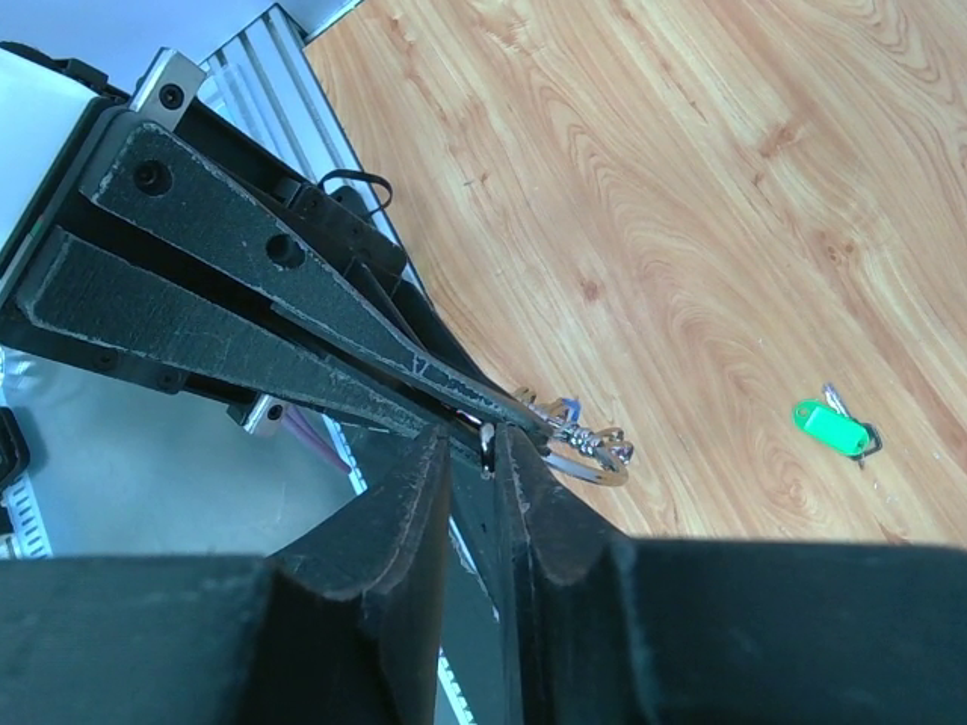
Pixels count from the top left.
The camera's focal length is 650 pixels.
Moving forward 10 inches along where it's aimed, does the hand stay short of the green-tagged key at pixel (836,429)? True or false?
False
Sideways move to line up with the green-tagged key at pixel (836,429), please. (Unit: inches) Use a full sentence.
Centering the tool tip on the green-tagged key at pixel (836,429) calls for a sideways translation of 9.7 inches to the right.
